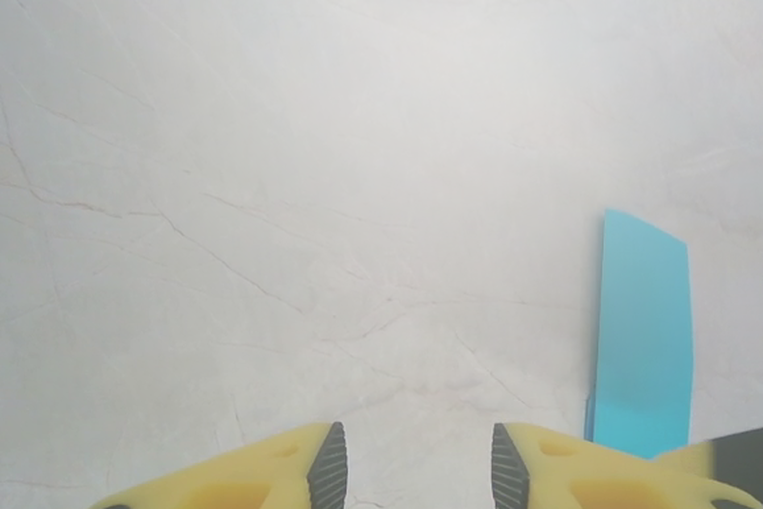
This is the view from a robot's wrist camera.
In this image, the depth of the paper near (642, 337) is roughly 305 millimeters.
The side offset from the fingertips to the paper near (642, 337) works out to 135 millimeters right.
